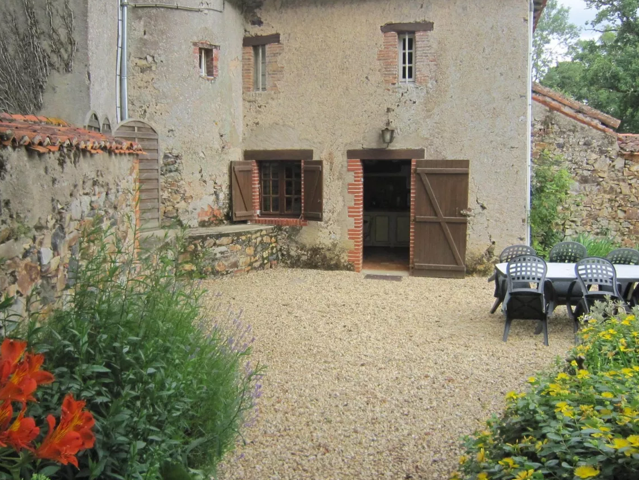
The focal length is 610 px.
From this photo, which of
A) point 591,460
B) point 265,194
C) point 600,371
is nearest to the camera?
point 591,460

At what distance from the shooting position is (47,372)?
68.8 inches

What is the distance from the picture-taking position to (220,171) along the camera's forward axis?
36.7ft

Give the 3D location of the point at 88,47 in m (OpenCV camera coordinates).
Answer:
(-2.57, -2.13, 6.71)

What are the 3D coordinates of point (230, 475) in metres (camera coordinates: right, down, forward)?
(-0.55, 1.44, 3.72)

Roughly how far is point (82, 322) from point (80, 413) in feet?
3.66

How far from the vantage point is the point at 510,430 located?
10.1ft

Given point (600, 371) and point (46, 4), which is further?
point (46, 4)

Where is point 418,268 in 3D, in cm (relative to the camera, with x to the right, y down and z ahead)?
(173, 50, 1083)

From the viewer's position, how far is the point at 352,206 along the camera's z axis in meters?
11.1

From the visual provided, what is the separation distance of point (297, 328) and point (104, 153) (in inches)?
130

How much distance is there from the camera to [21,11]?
6194mm

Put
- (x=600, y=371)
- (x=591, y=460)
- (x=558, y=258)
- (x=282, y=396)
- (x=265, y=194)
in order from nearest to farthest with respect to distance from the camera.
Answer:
1. (x=591, y=460)
2. (x=600, y=371)
3. (x=282, y=396)
4. (x=558, y=258)
5. (x=265, y=194)

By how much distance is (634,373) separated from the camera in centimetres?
338

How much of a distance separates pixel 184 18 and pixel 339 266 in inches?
201

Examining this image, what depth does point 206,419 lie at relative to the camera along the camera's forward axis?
3.35m

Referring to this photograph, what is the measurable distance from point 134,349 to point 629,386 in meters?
2.39

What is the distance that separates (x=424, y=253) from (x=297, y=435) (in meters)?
6.78

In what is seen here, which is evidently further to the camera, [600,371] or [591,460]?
[600,371]

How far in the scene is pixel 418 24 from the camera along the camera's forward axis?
10595mm

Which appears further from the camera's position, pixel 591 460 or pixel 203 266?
pixel 203 266

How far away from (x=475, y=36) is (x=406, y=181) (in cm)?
502

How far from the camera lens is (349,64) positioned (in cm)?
1095
